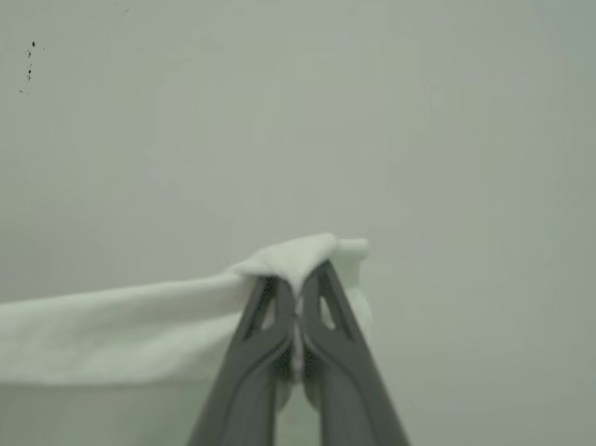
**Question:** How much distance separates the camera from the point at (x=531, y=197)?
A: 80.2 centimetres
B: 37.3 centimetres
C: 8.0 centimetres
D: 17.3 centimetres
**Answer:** B

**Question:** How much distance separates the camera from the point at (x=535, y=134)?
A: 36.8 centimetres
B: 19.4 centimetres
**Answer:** A

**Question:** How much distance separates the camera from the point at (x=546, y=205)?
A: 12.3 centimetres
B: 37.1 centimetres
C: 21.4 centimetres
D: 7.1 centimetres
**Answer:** B

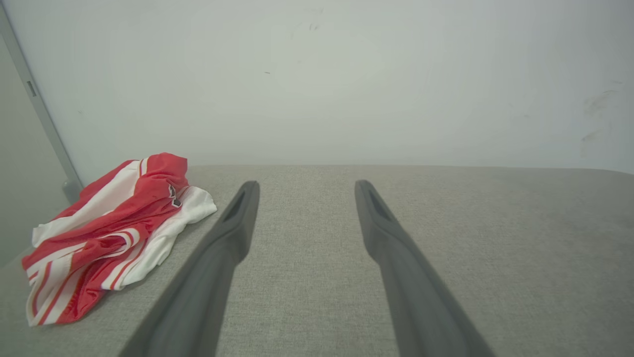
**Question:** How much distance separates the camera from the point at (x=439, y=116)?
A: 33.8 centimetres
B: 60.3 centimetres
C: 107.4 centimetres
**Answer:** B

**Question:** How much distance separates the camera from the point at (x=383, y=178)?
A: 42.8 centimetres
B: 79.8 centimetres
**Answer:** A

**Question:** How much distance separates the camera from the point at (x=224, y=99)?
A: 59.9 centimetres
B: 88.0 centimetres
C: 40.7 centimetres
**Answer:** A

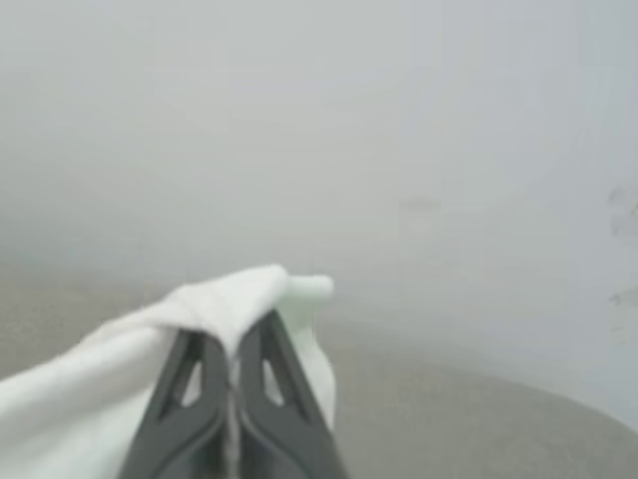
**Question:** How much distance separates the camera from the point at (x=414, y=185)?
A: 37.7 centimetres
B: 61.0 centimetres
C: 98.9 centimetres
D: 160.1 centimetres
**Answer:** B

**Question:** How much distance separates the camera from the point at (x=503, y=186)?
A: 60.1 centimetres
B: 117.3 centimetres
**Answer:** A

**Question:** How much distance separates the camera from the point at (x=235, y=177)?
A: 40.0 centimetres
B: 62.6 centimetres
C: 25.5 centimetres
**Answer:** B

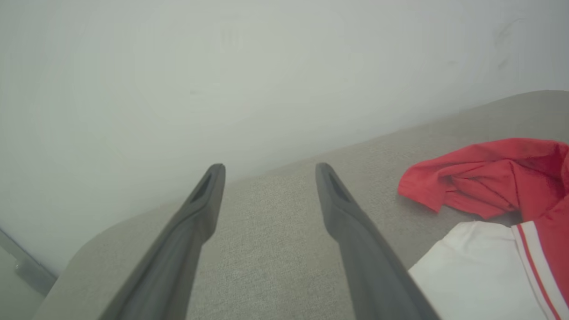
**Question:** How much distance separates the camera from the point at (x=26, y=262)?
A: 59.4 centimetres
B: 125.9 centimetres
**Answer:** A

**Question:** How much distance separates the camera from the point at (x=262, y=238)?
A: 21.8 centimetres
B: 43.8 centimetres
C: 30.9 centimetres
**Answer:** C

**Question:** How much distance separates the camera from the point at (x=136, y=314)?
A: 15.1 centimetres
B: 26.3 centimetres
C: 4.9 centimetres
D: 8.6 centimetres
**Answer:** C

